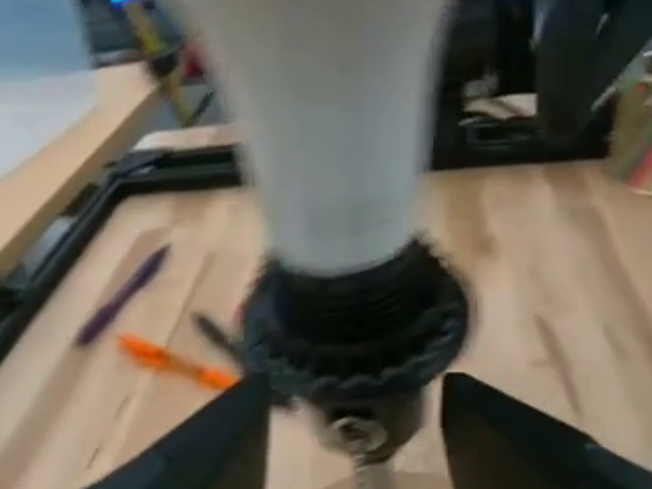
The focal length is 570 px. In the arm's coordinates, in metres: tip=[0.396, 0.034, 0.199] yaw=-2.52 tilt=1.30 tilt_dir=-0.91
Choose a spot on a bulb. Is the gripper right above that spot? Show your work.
Bulb: pixel (371, 25)
Where the gripper would land: (364, 398)
Gap right in the picture ≈ 0.008 m
Gap up in the picture ≈ 0.002 m
Picture right, in the arm's axes = (cos(yaw), sin(yaw)) = (cos(-2.52), sin(-2.52)) = (-0.813, -0.582)
Picture up, in the arm's axes = (-sin(yaw), cos(yaw)) = (0.582, -0.813)
Move = gap right × picture right + gap up × picture up = 0.008 × (-0.813, -0.582) + 0.002 × (0.582, -0.813) = (-0.005, -0.006) m
Goal = tip + move = (0.396, 0.034) + (-0.005, -0.006) = (0.391, 0.028) m
Distance to move = √((-0.005)² + (-0.006)²) = 0.008 m
Lined up (within 0.02 m)? 0.008 < 0.02, so yes
